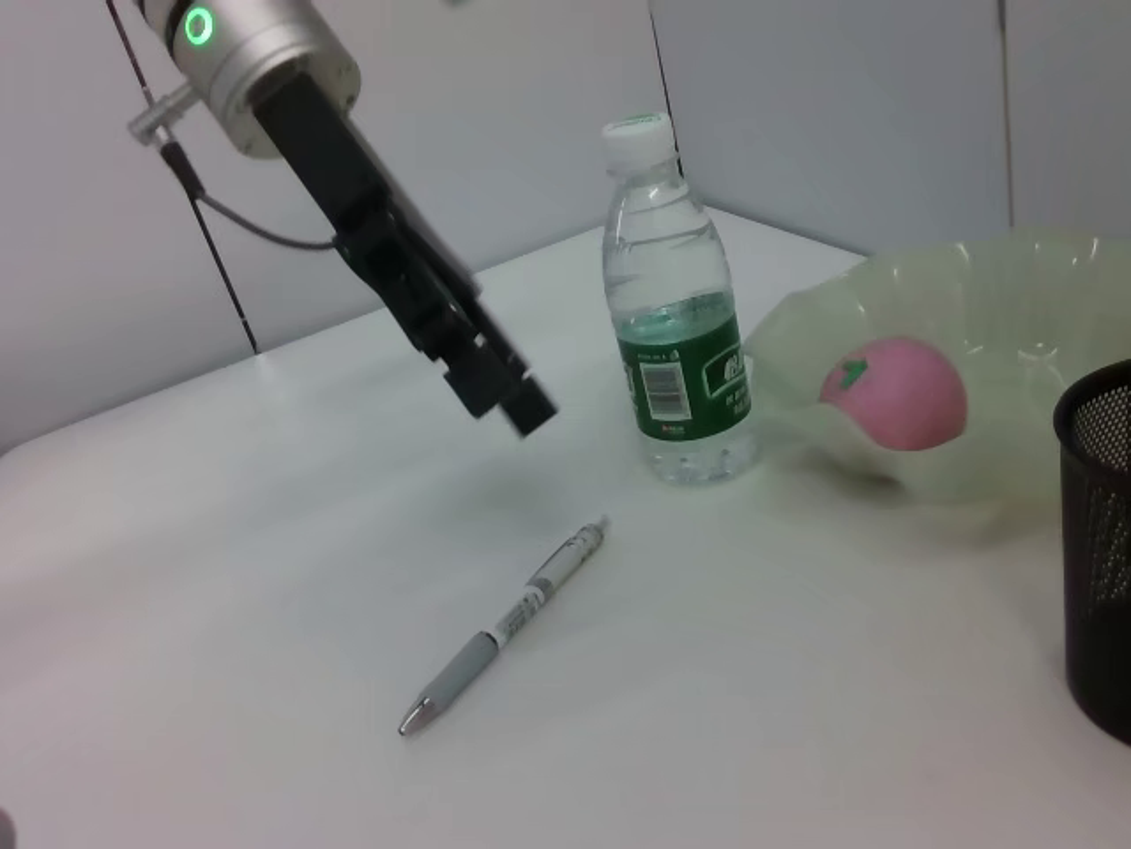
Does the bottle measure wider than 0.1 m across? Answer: No
